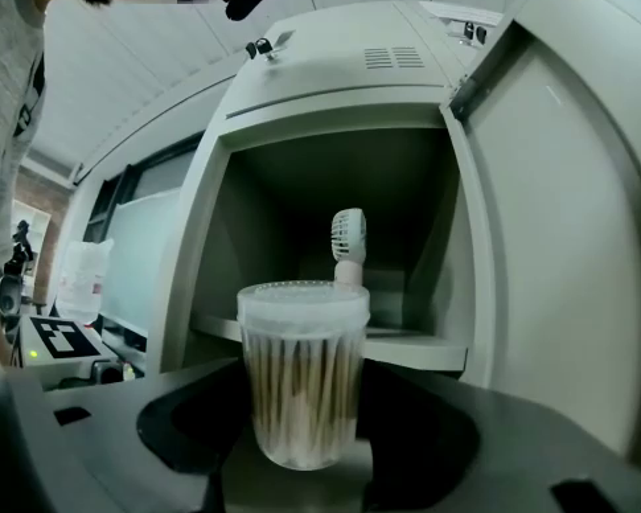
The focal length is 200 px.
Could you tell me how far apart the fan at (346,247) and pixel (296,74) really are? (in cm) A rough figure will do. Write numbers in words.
twenty-two centimetres

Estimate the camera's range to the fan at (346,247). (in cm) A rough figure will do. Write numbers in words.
nineteen centimetres

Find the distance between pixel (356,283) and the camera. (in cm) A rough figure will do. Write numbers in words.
nineteen centimetres

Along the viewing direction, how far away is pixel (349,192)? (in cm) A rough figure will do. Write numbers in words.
thirty-four centimetres

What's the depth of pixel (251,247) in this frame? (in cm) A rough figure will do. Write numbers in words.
thirty-two centimetres

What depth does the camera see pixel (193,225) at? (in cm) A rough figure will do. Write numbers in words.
eighteen centimetres

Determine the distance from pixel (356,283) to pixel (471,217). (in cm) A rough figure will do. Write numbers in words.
eleven centimetres

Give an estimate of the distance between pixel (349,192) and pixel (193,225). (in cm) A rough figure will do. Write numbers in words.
twenty-five centimetres

